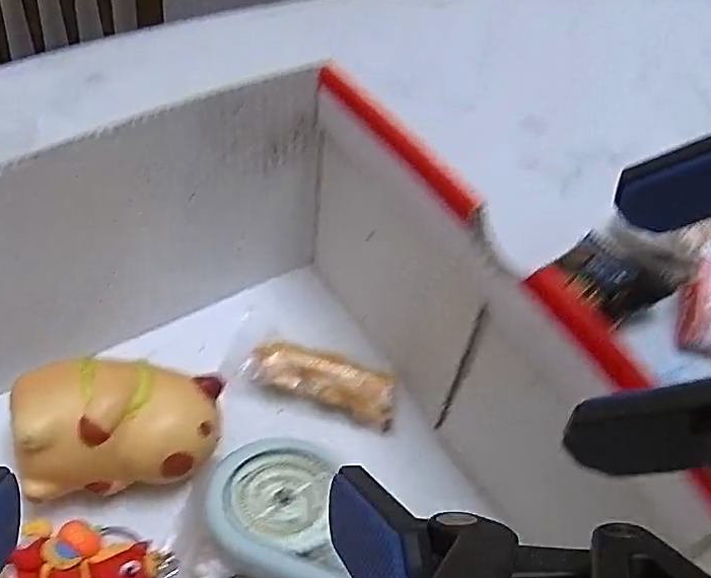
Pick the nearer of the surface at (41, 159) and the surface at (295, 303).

the surface at (41, 159)

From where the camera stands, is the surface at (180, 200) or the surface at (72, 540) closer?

the surface at (72, 540)

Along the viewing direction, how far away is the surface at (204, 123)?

25.8 cm

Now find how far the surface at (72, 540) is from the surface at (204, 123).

15.1 cm

